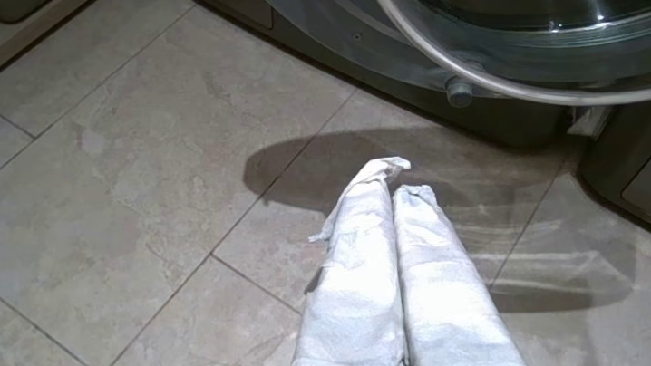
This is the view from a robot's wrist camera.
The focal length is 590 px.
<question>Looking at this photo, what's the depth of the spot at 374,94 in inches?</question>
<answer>38.4 inches</answer>
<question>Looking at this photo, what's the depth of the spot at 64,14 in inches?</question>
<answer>41.0 inches</answer>
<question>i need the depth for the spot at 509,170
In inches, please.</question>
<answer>35.3 inches</answer>
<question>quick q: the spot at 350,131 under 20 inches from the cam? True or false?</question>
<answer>false</answer>
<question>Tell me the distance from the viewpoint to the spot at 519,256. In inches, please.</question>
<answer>32.1 inches</answer>
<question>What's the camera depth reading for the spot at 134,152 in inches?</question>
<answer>35.4 inches</answer>
